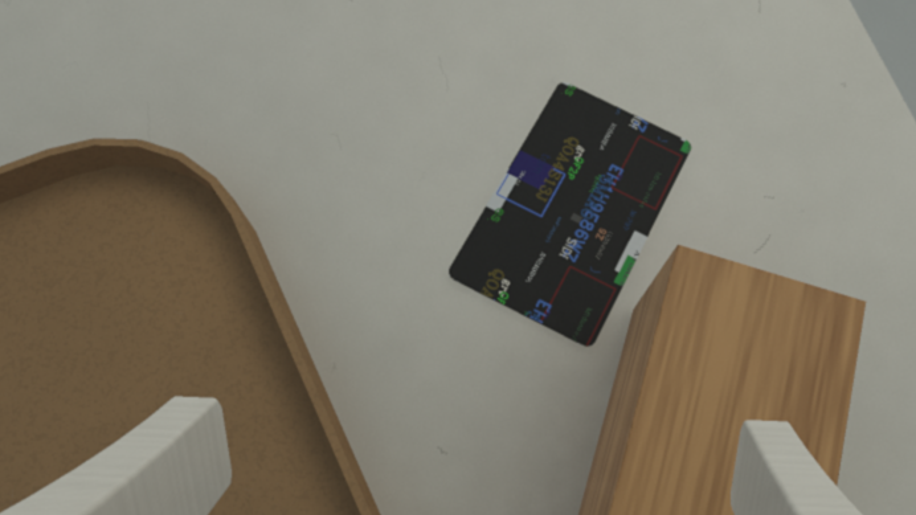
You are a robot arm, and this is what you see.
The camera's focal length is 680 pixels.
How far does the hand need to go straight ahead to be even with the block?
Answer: 50 mm forward.
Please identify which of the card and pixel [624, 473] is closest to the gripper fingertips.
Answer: I'd say pixel [624, 473].
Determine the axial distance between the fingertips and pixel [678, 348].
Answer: Roughly 62 mm.
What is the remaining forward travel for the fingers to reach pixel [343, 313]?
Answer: Approximately 115 mm.
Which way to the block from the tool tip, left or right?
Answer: Right, I think.
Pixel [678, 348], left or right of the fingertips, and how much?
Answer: It's 40 mm to the right.
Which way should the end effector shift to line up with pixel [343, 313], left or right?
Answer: Going by the photo, left.
